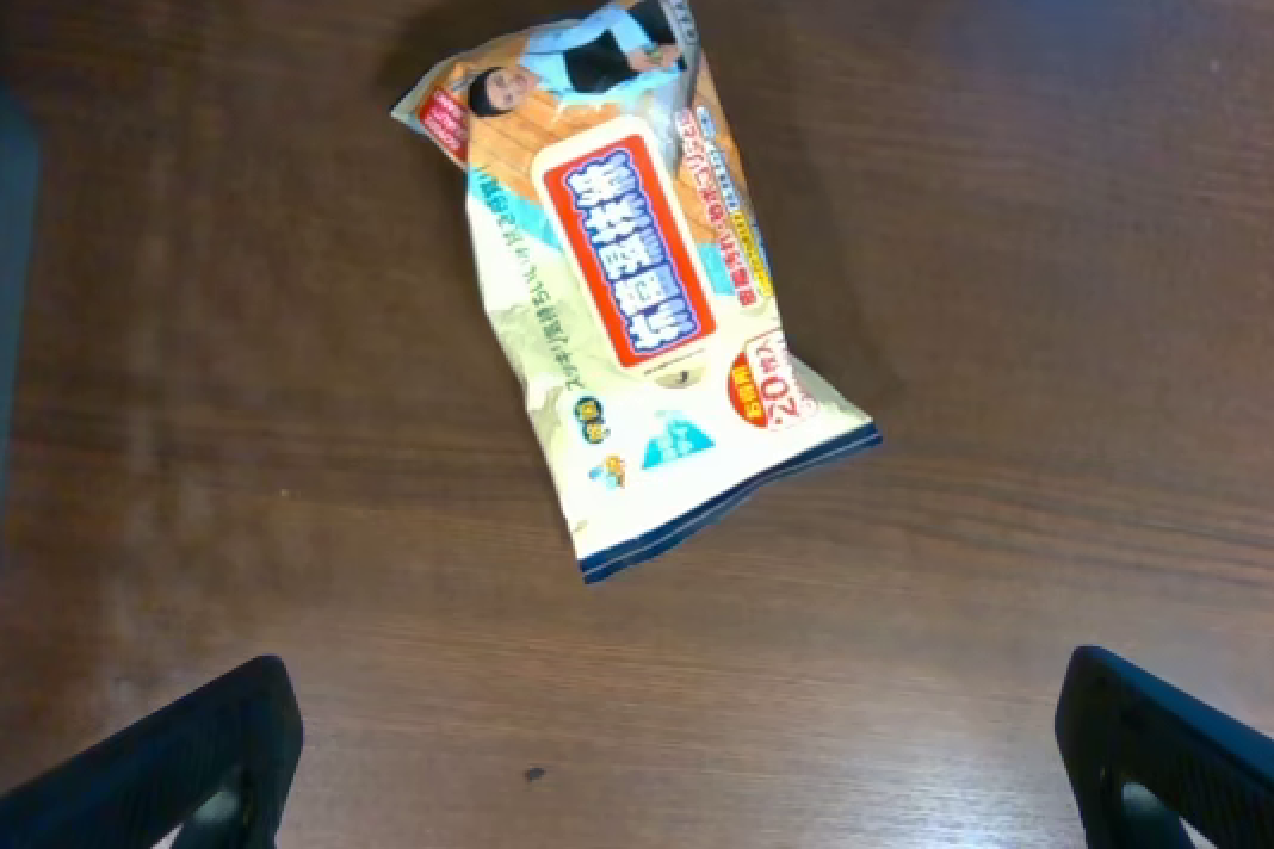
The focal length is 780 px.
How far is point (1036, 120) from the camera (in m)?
0.362
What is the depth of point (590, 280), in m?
0.313
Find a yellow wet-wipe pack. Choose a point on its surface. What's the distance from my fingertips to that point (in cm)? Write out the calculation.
Where the fingertips would meet: pixel (676, 695), depth ~ 9.5 cm
Yellow wet-wipe pack: pixel (678, 408), depth ~ 31.9 cm
Forward = object depth - fingertip depth = 31.9 - 9.5 = 22.4 cm
Right of the fingertips ~ -0.1 cm
Down from the fingertips ~ -3.9 cm
Straight-line distance = sqrt(forward**2 + right**2 + down**2) = sqrt(22.4**2 + (-0.1)**2 + (-3.9)**2) = 22.7 cm
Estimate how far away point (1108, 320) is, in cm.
36.4
